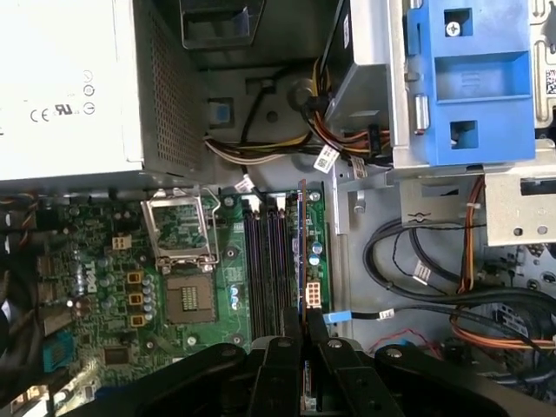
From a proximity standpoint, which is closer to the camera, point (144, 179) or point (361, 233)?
point (144, 179)

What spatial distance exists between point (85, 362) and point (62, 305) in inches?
2.11

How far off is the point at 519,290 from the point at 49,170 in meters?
0.295

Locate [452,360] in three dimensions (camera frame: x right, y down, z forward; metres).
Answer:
(0.141, 0.120, 0.277)

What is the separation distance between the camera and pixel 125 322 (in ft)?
0.958

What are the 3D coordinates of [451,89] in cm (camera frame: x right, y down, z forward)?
(6.9, -4.9, 13.7)

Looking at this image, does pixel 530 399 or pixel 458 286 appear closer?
pixel 530 399

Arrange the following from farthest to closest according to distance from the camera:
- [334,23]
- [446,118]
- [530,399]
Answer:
[334,23] > [446,118] > [530,399]

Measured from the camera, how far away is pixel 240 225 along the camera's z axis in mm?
289

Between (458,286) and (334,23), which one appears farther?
(458,286)

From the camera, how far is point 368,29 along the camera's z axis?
0.141m

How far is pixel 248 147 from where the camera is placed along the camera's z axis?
28.4cm

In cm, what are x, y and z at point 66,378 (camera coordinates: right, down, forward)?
(-18.2, 14.2, 29.1)

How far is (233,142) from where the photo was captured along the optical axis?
11.51 inches

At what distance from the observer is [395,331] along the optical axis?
300 mm

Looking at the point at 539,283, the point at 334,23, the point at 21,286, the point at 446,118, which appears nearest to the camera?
the point at 446,118

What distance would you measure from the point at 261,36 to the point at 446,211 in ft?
0.575

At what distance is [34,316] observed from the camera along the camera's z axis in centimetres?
23.9

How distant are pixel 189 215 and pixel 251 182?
59 millimetres

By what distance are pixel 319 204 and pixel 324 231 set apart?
2.3 cm

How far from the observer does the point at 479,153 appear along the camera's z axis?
0.437ft

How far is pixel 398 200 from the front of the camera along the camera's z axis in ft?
0.982

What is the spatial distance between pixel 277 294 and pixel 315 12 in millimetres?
205
